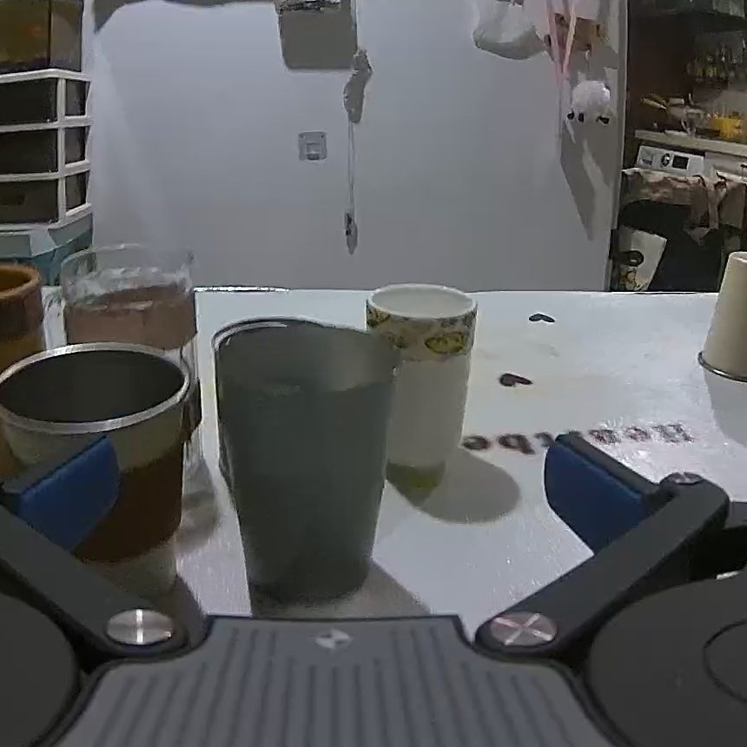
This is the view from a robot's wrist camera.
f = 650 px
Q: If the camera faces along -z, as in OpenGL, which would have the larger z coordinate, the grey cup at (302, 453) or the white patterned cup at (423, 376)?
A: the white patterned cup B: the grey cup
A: B
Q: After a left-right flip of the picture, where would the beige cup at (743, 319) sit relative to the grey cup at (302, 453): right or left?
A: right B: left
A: B
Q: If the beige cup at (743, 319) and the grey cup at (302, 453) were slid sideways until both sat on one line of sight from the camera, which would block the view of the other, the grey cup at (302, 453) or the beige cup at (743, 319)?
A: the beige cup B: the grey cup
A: B
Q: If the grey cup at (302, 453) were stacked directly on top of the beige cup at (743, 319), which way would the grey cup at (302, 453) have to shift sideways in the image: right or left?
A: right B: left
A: A
